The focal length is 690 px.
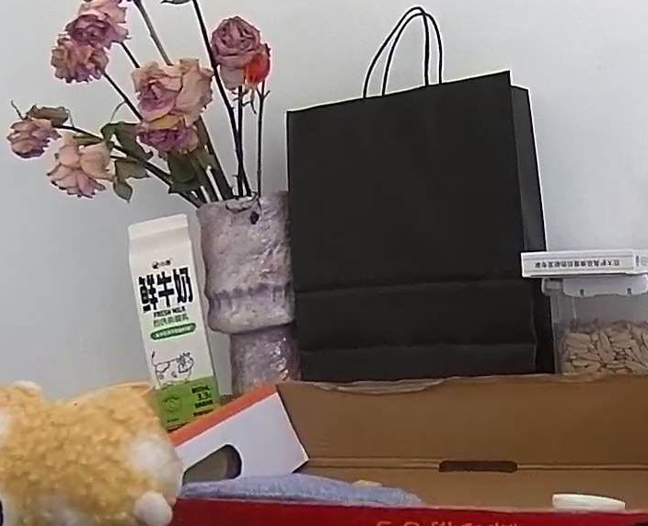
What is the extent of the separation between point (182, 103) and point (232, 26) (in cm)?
9.2

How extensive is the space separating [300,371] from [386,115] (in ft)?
0.946

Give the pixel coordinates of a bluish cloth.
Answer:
[296,492]

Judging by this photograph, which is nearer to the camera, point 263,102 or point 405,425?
point 405,425

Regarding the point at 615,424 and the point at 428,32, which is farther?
the point at 428,32

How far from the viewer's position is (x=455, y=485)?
17.72 inches

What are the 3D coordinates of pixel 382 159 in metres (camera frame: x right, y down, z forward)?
(0.055, -0.106, 0.693)

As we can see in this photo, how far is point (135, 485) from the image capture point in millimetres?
221

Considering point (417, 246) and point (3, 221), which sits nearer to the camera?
point (417, 246)

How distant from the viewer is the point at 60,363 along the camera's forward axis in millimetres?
1083

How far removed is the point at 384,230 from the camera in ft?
2.272

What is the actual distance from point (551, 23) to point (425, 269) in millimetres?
319

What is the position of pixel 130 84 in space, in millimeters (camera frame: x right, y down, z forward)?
(-290, -275, 968)

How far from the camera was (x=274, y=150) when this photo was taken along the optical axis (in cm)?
86.7

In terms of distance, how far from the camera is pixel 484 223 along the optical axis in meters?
0.638

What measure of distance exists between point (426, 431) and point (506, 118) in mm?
308

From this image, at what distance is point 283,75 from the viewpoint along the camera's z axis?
2.818 ft

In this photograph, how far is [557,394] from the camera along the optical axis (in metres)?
0.445
